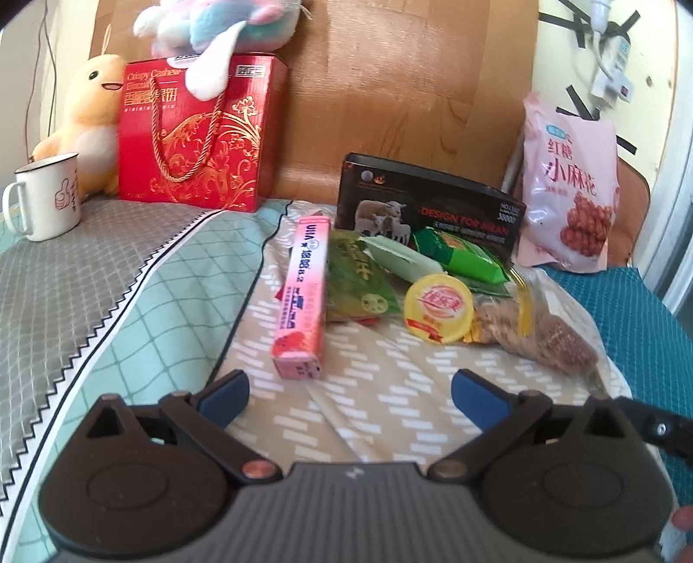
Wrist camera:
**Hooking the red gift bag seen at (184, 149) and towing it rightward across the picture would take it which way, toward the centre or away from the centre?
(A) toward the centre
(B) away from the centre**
A

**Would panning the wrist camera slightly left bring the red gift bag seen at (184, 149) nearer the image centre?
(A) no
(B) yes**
B

